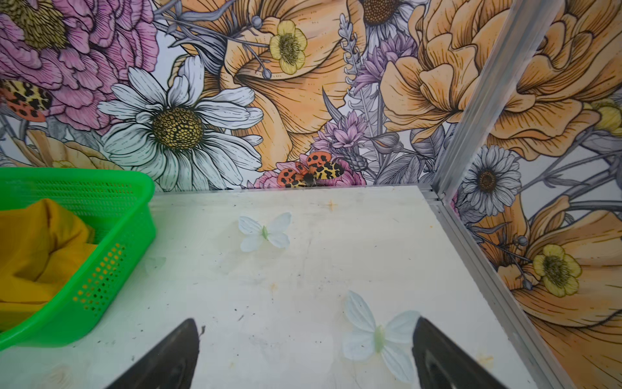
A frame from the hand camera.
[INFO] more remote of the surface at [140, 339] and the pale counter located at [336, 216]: the pale counter located at [336, 216]
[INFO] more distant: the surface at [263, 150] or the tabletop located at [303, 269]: the surface at [263, 150]
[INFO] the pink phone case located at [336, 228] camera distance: can't see any pink phone case
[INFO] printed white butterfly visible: 1
